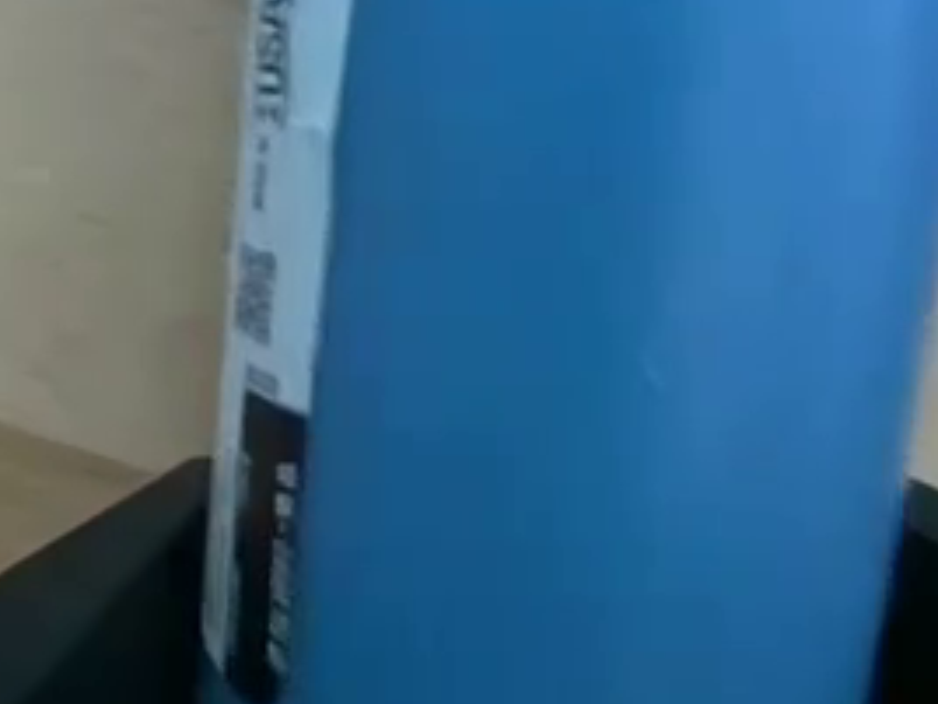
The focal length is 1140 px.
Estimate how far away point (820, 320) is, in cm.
7.0
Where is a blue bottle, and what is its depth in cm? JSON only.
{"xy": [600, 299], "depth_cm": 6.7}
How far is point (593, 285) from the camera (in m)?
0.067
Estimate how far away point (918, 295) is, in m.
0.075
